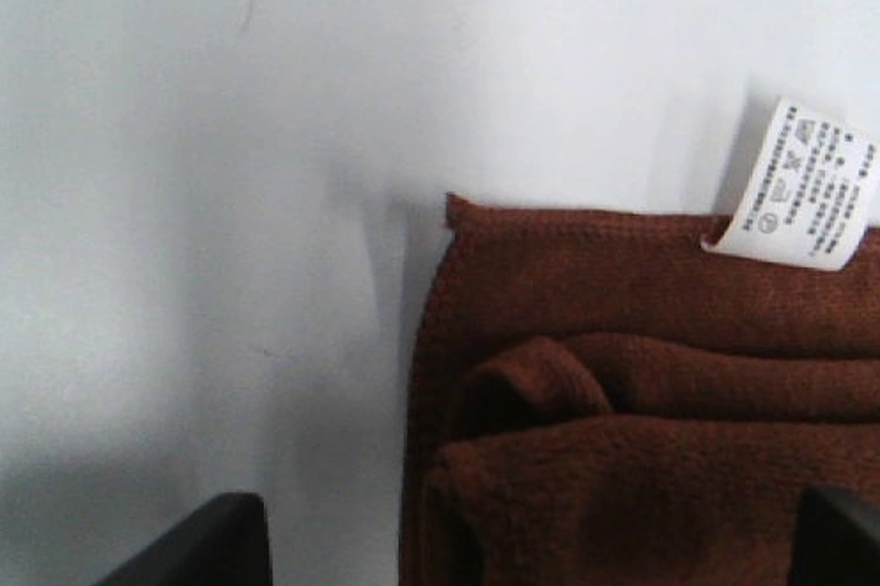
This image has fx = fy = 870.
Should the end effector go left or right so it's aligned with the tag? Answer: It's right for the tag.
wrist view, how much up or down to line the jaws with the tag? Answer: Estimate: 0.040 m up.
Measured only along the gripper's pointing direction, how far away from the fingertips is the tag? Answer: It's 0.054 m.
